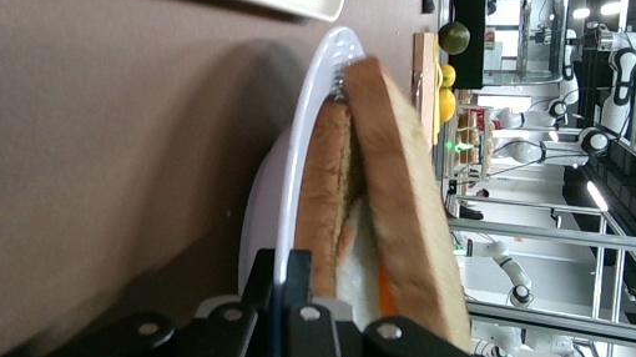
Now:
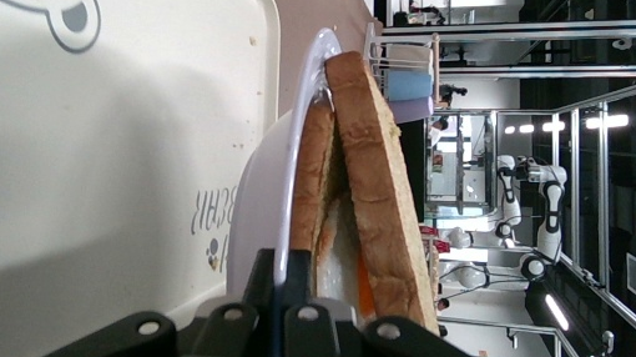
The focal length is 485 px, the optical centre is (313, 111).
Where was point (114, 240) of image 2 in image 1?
out of view
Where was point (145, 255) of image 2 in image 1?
out of view
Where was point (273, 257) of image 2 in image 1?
on the gripper
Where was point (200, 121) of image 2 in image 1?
out of view
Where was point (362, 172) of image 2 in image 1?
moved
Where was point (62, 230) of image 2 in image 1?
out of view
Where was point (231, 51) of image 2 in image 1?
out of view
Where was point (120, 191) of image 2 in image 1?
out of view
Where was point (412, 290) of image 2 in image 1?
moved
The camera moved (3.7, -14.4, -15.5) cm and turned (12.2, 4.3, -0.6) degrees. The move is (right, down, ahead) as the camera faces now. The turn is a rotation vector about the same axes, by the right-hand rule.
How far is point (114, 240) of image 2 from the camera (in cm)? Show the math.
Same point in image 1: out of view, so can't triangulate
Estimated depth ~ 25.1 cm
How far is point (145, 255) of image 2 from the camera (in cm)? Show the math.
Same point in image 1: out of view, so can't triangulate
Estimated depth ~ 27.8 cm
